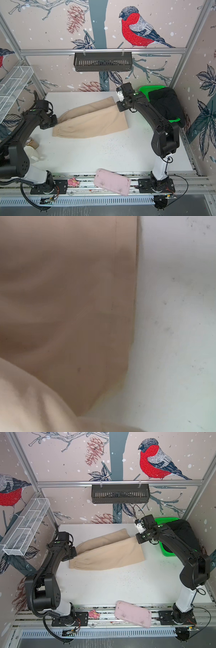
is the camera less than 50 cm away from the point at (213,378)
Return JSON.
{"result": true}
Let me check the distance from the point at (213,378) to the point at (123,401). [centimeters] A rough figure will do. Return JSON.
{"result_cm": 10}
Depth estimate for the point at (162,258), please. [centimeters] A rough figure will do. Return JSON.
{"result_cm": 29}
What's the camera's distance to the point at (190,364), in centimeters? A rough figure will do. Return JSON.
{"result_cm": 28}
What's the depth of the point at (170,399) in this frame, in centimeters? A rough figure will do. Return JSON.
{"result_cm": 27}
